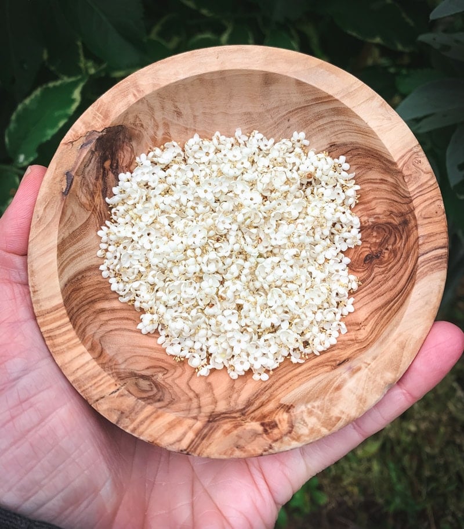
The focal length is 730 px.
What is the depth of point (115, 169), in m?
0.231
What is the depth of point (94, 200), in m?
0.229
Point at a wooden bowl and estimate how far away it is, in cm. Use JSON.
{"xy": [377, 263], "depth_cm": 23.0}
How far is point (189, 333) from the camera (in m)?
0.224
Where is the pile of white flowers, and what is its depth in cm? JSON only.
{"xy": [234, 250], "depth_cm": 22.4}
